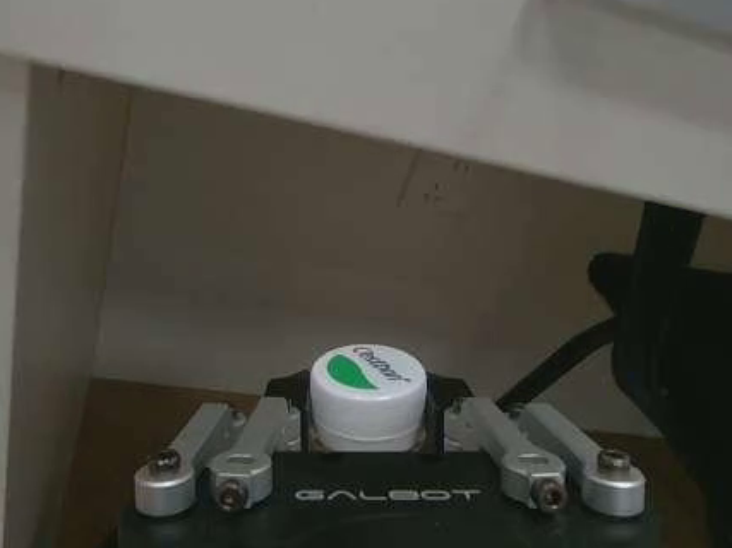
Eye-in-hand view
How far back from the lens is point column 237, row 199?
Somewhere near 698 mm.
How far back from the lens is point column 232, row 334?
Somewhere near 797 mm.
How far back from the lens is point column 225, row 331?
Somewhere near 795 mm.
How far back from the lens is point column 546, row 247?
Somewhere near 803 mm.
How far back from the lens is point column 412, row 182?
Somewhere near 724 mm.
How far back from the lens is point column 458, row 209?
Somewhere near 752 mm.
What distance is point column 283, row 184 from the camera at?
Its depth is about 696 mm.
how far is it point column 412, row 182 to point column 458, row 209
My estimate is 66 mm.
